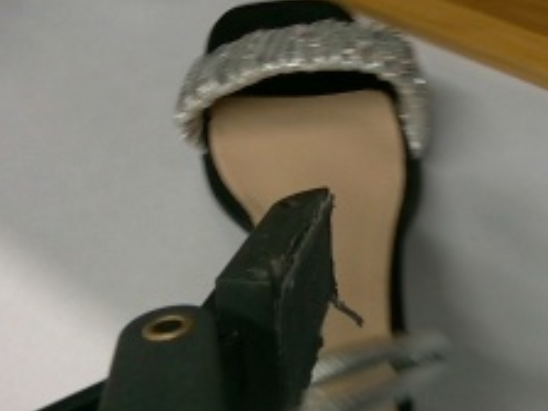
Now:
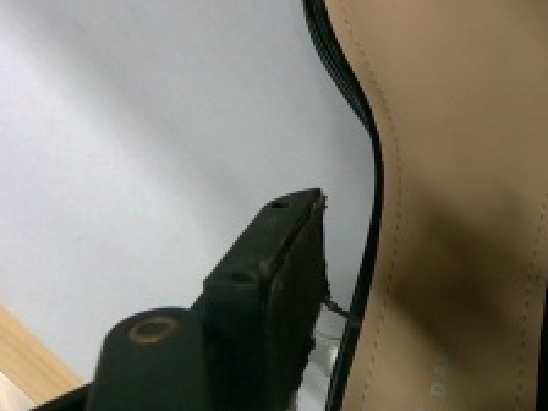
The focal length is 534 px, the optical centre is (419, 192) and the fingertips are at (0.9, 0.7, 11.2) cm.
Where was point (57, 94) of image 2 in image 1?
[12, 282]
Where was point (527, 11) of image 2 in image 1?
[349, 139]
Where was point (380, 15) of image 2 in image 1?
[252, 159]
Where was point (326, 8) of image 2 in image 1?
[219, 171]
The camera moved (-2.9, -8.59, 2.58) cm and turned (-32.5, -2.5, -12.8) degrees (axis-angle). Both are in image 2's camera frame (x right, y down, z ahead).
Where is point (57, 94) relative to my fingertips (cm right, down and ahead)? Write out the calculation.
Match in image 1: (12, 282)
Lens distortion: small
Without the rotation = (12, 282) rotated by (32.5, 2.5, 12.8) degrees = (27, -133)
Parallax in y = -133 − 94 = -227 px
Pixels from centre = -133 − 192 = -325 px
Depth = (focal length × move down − pixels from centre × move ahead) / parallax = (534 × (-8.59) − (-325) × 2.58) / (-227) = (-4587.06 − (-838.5)) / (-227) = -3748.56 / (-227) = 16.5 cm
Right of the camera = (x − centre x) × depth / focal length = (57 − 419) × 16.5 / 534 = -11.2 cm
Down from the camera = (y − centre y) × depth / focal length = (94 − 192) × 16.5 / 534 = -3.0 cm
From the fingertips = (right, down, depth) − fingertips = (-11.2, -3.0, 16.5) − (0.9, 0.7, 11.2) = (-12.1, -3.7, 5.3) cm
Between the fingers? no
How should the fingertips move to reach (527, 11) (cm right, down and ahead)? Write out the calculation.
Match in image 1: (349, 139)
Lens distortion: small
Without the rotation = (349, 139) rotated by (32.5, 2.5, 12.8) degrees = (415, -241)
Parallax in y = -241 − 11 = -252 px
Pixels from centre = -241 − 192 = -433 px
Depth = (focal length × move down − pixels from centre × move ahead) / parallax = (534 × (-8.59) − (-433) × 2.58) / (-252) = (-4587.06 − (-1117.14)) / (-252) = -3469.92 / (-252) = 13.8 cm
Right of the camera = (x − centre x) × depth / focal length = (527 − 419) × 13.8 / 534 = 2.8 cm
Down from the camera = (y − centre y) × depth / focal length = (11 − 192) × 13.8 / 534 = -4.7 cm
From the fingertips = (right, down, depth) − fingertips = (2.8, -4.7, 13.8) − (0.9, 0.7, 11.2) = (1.9, -5.4, 2.6) cm
Between the fingers? no
